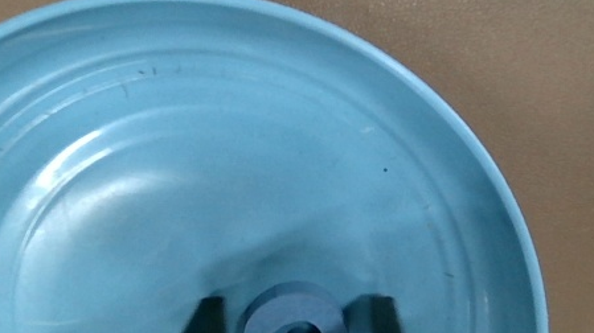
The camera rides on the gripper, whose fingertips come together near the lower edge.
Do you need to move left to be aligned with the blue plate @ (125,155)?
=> Yes.
